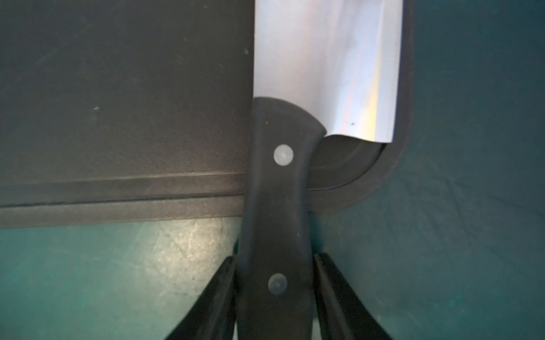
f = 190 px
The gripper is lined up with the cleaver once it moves 2 centimetres right and 9 centimetres up.
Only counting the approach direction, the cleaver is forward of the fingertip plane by 4 centimetres.
